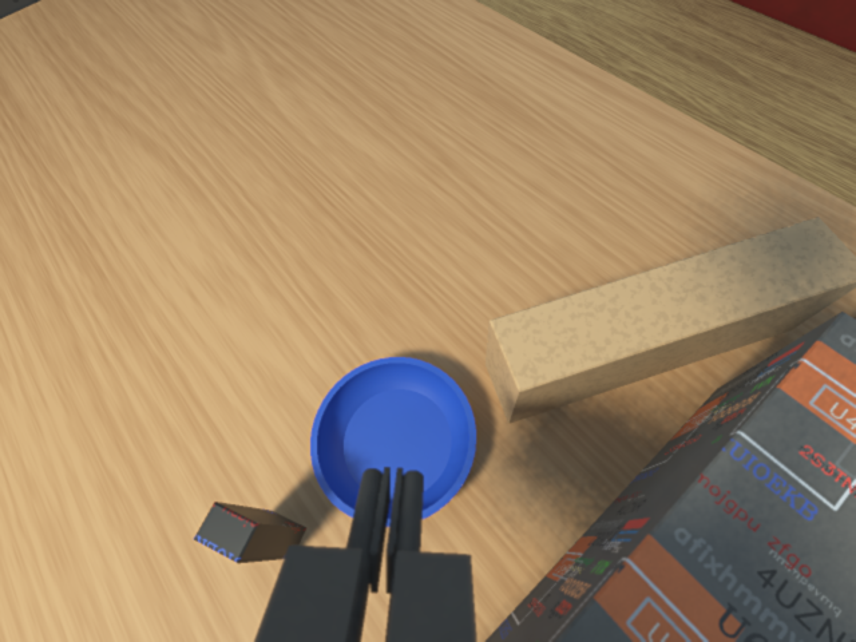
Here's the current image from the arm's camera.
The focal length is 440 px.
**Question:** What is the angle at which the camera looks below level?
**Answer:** 63°

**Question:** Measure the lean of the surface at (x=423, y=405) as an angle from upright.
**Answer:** 90°

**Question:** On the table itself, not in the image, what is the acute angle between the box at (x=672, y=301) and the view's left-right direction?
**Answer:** 17°

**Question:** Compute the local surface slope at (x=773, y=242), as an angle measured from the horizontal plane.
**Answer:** 0°

